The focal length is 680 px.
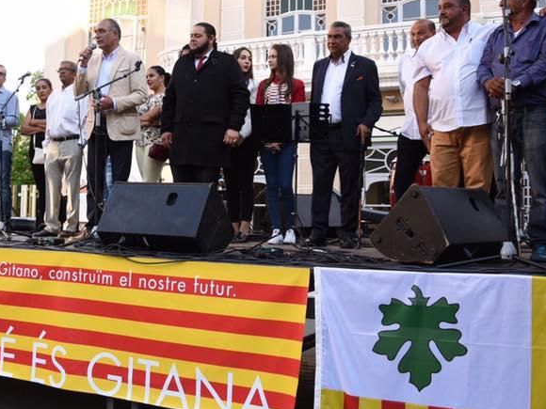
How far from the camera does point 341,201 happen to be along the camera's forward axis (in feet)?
17.7

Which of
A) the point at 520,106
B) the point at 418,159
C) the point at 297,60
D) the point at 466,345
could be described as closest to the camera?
the point at 466,345

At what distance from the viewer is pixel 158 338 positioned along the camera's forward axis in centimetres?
355

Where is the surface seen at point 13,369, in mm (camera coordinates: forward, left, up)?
(4041, 1561, -992)

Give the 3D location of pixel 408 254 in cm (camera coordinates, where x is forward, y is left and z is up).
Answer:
(335, -65, -24)

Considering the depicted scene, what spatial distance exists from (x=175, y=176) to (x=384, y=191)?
1037cm

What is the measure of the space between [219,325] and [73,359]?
1001mm

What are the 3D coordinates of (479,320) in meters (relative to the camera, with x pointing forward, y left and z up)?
(2.87, -0.84, -0.47)

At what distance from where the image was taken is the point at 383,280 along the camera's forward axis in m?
3.03

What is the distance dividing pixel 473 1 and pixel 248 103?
10.4 meters

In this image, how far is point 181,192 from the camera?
12.9 feet

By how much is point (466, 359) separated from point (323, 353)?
0.62m

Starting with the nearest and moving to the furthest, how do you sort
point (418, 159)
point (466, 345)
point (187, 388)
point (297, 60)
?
point (466, 345)
point (187, 388)
point (418, 159)
point (297, 60)

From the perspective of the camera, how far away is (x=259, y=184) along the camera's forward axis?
14.9m

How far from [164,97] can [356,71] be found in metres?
1.52

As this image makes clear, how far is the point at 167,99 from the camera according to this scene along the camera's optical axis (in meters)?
5.15

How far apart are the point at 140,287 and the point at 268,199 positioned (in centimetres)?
228

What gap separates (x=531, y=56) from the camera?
416 centimetres

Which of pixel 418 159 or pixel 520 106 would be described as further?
pixel 418 159

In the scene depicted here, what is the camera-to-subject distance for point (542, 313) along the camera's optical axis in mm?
2784

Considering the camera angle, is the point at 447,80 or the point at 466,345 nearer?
the point at 466,345

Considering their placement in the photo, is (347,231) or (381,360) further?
(347,231)

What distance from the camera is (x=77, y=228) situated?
614 cm
